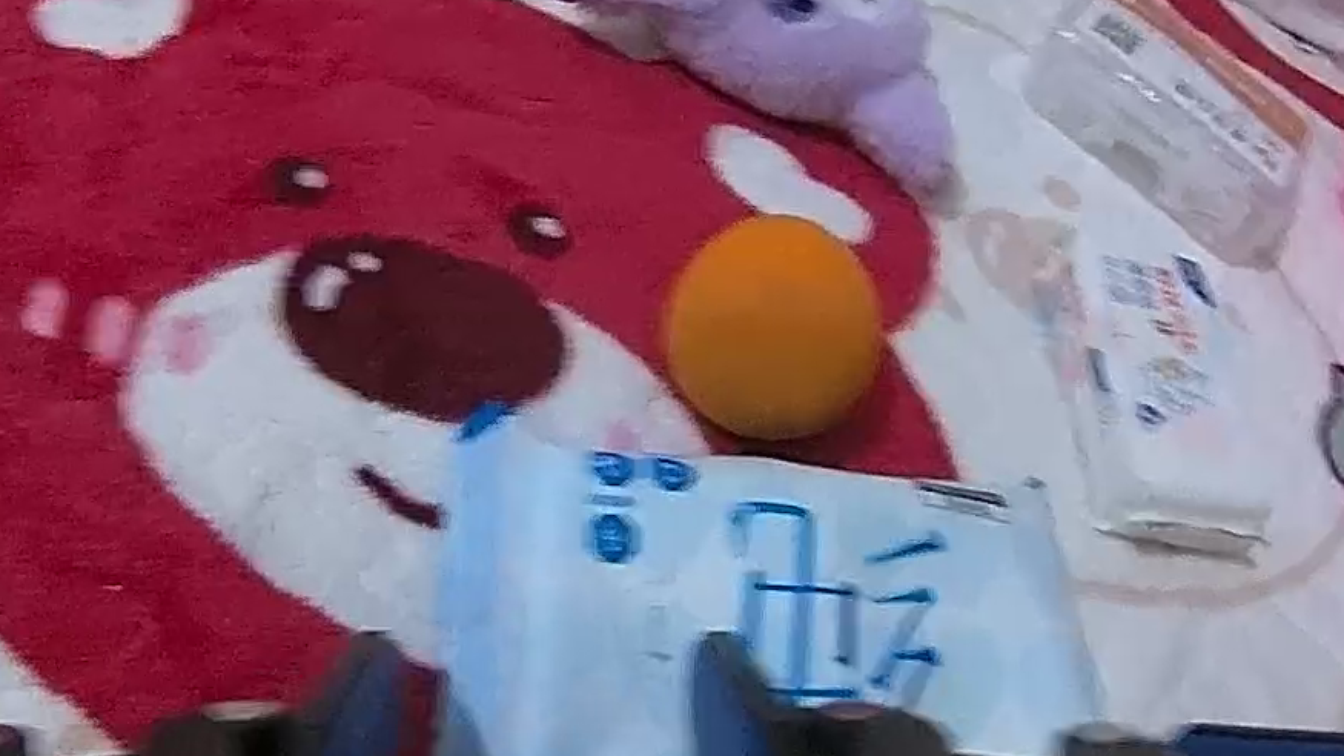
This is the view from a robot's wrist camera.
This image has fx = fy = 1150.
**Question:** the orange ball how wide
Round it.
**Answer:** 4 centimetres

